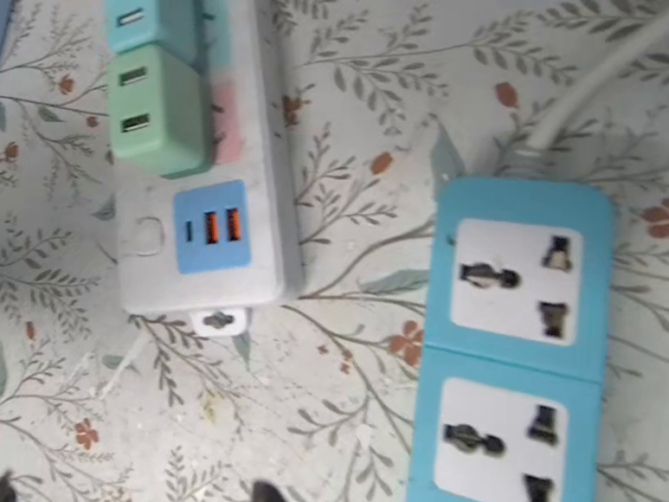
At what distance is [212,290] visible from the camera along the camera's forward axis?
243 millimetres

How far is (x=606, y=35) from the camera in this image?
0.817 feet

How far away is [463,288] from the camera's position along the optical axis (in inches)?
8.79

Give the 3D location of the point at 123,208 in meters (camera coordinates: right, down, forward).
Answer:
(-0.096, -0.018, 0.256)

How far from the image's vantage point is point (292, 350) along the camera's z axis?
10.46 inches

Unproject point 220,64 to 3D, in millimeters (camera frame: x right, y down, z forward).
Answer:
(-49, -77, 249)

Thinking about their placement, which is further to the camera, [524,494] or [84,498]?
[84,498]

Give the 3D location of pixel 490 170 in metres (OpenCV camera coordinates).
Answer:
(0.055, -0.030, 0.255)

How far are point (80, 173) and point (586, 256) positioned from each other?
22.8 centimetres

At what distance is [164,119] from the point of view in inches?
8.04

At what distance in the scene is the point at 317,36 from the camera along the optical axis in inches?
10.75

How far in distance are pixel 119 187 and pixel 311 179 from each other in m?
0.09

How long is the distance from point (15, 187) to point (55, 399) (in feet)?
0.39

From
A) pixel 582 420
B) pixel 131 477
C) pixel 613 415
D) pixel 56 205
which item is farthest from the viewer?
pixel 56 205

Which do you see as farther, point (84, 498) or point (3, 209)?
point (3, 209)

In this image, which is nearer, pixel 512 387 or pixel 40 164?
pixel 512 387

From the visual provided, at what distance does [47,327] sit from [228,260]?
0.13 meters

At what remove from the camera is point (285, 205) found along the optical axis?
0.25 m

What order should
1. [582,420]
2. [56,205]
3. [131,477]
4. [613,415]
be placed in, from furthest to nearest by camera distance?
[56,205] → [131,477] → [613,415] → [582,420]

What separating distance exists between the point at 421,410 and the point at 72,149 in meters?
0.21

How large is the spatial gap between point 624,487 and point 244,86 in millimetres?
183

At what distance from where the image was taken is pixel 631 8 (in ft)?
0.81

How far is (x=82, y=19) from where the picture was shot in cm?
30.7
